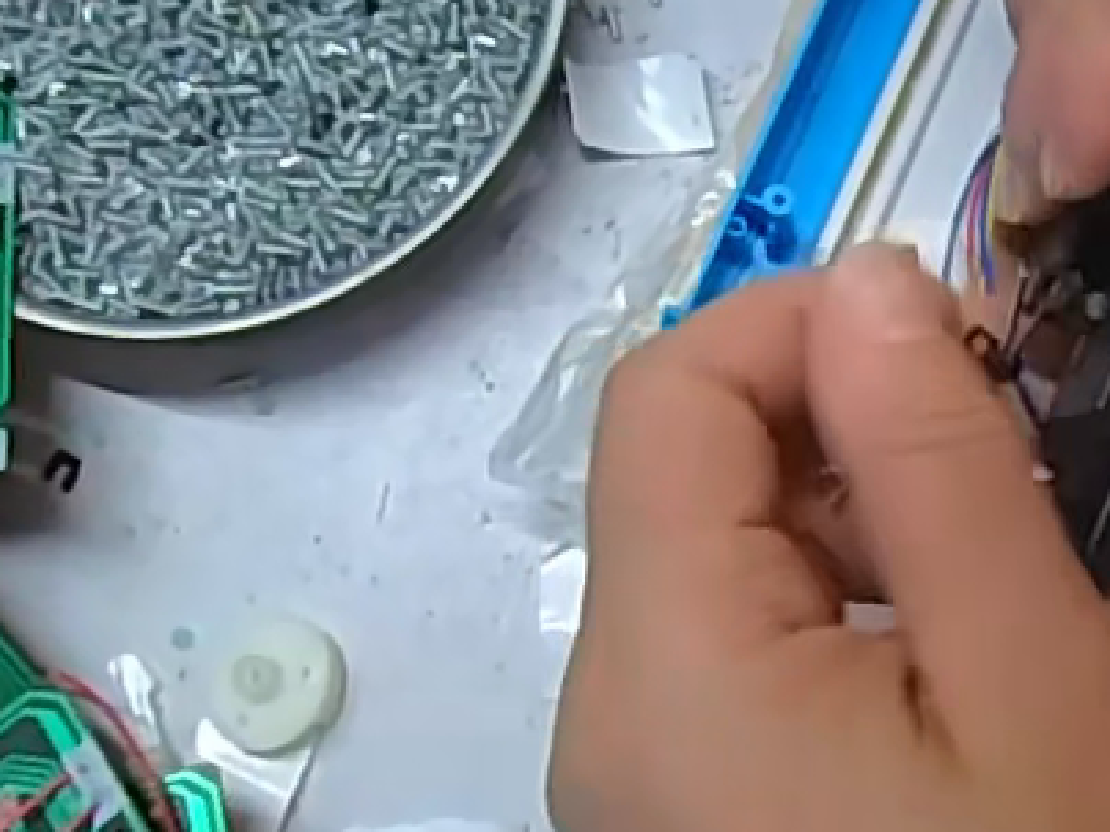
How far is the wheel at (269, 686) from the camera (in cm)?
26.5
